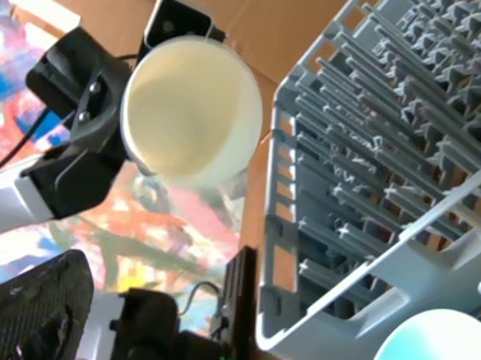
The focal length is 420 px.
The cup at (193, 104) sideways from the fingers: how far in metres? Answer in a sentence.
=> Laterally, the cup at (193, 104) lies away from the gripper tips by 0.060 m to the left.
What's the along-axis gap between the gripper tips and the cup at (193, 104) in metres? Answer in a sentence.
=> Along the gripper's pointing direction, the cup at (193, 104) lies ahead of the fingertips by 0.165 m.
